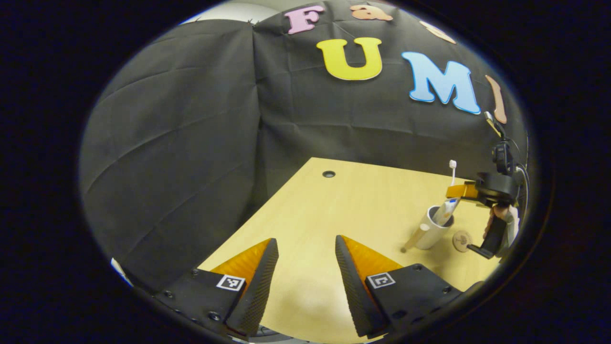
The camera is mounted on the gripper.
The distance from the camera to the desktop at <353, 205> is 49.4 centimetres.
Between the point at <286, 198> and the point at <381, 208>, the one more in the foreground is the point at <381, 208>.
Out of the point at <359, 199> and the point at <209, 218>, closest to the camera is the point at <359, 199>.
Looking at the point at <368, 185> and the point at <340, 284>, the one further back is the point at <368, 185>.
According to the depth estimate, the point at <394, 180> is 60.3 centimetres from the camera.
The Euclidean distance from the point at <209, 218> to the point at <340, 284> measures 81.9 centimetres.
